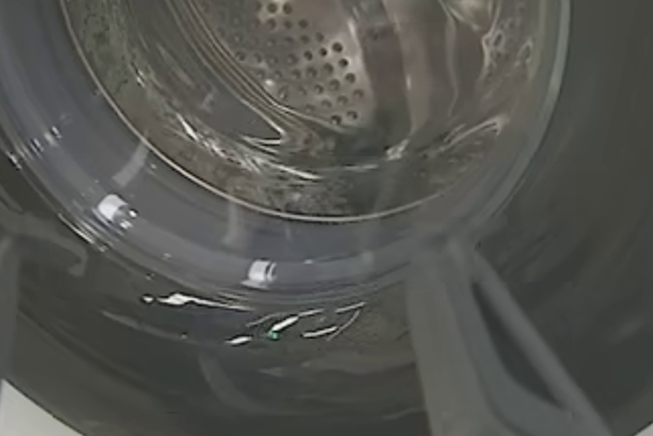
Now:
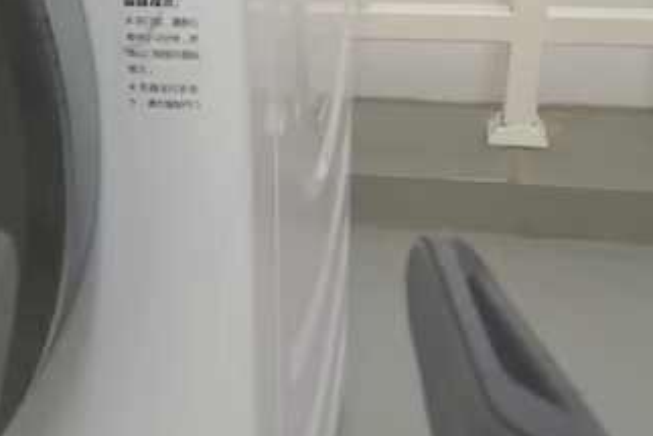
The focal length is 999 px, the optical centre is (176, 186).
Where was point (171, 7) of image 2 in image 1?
out of view
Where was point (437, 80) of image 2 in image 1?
out of view
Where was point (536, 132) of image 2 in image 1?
out of view
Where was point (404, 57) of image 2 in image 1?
out of view
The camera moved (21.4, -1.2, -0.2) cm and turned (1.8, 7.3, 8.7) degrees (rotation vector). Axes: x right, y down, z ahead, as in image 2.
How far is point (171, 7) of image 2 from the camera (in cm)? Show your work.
Match in image 1: out of view, so can't triangulate
Depth ≈ 36.9 cm
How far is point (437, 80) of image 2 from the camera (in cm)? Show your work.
Match in image 1: out of view, so can't triangulate
Depth ≈ 135.6 cm
